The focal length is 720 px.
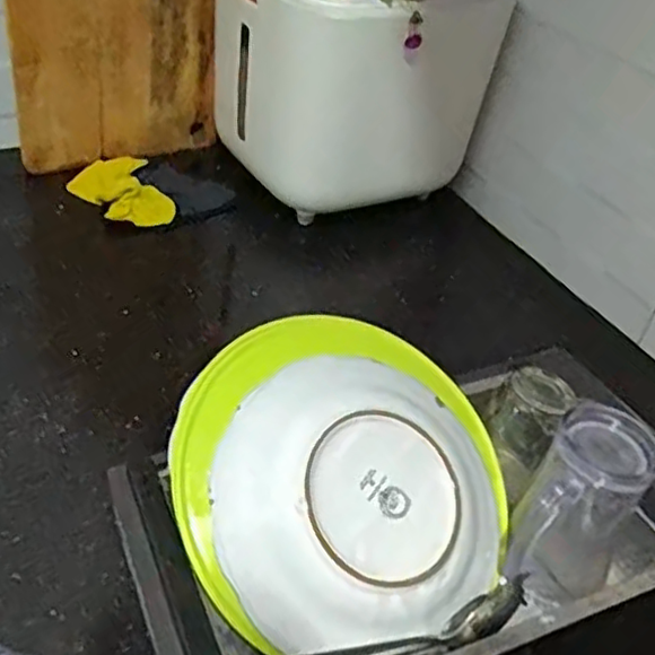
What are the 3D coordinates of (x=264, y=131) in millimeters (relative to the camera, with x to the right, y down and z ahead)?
(-69, -214, 773)

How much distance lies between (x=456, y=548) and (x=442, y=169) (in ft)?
1.54

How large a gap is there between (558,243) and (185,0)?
1.661 ft

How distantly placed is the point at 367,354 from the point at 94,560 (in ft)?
0.79

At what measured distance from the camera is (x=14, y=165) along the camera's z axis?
0.88 m

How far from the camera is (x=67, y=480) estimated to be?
513 mm

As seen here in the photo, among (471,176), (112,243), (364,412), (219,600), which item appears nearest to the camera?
(219,600)

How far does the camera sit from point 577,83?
770 mm

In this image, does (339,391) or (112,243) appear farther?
(112,243)

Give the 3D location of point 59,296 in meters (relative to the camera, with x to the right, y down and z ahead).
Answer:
(-0.253, -0.029, 0.662)

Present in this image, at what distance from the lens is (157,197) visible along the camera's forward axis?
2.579 ft

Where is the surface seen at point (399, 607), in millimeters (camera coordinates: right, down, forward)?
(43, 171, 469)

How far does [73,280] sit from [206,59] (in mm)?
347

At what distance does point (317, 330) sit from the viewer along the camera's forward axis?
0.57m

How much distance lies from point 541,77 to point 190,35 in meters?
0.41

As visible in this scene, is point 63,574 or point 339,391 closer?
point 63,574

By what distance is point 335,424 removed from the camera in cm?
49.5

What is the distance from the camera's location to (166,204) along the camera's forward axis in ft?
2.58

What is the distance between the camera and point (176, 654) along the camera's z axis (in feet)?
1.45

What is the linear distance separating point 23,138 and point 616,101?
0.68 m

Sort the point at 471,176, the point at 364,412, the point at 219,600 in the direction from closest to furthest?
the point at 219,600
the point at 364,412
the point at 471,176

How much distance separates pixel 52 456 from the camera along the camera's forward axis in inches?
20.56
